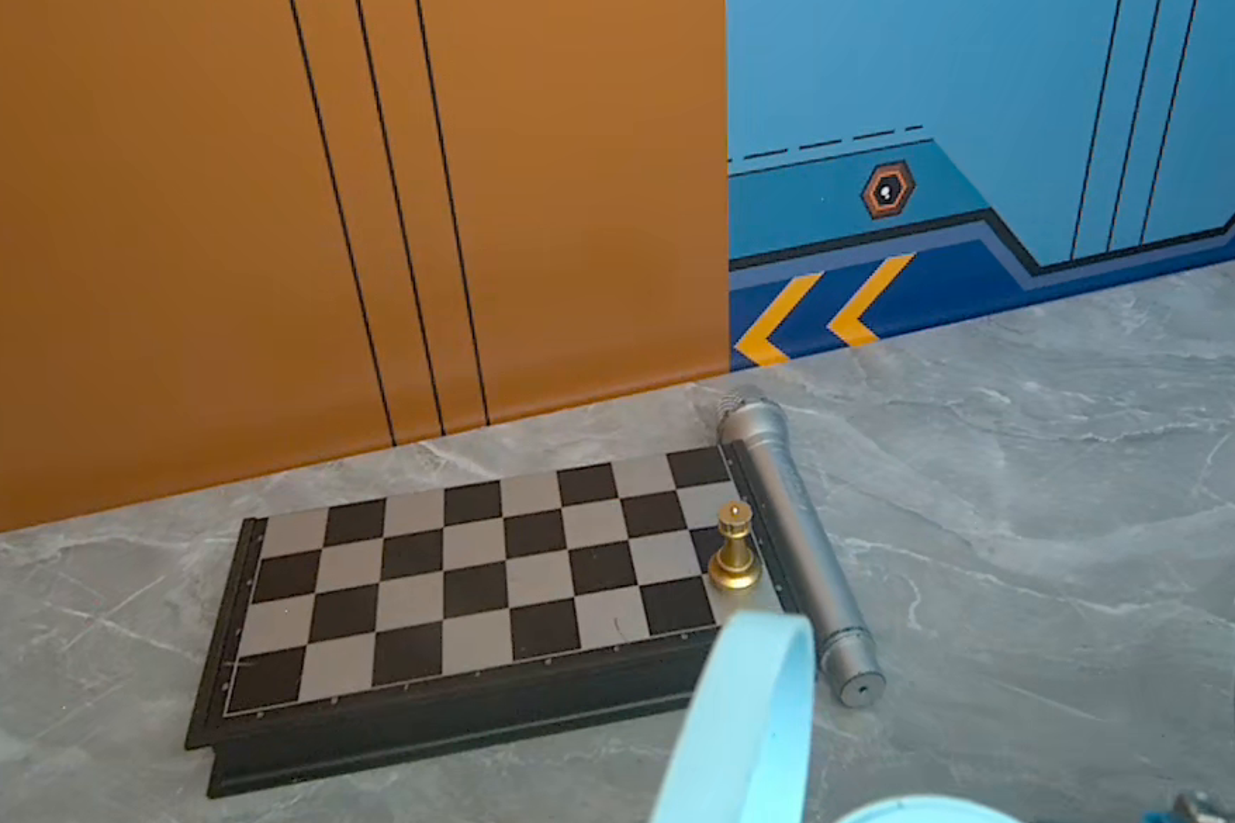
[request] Of the grey metal cylinder at (757, 432) and the chessboard at (439, 619), which one is farther from the camera?
A. the chessboard
B. the grey metal cylinder
[reply] B
[request] Along its longest axis, how long is the chessboard at (439, 619)?
A. 126 mm
B. 60 mm
C. 268 mm
[reply] C
